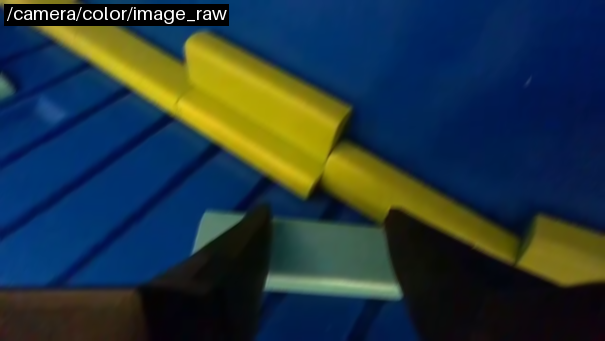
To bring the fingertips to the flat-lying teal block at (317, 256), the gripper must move 1 centimeter to the left, 1 centimeter down and 0 centimeters back.
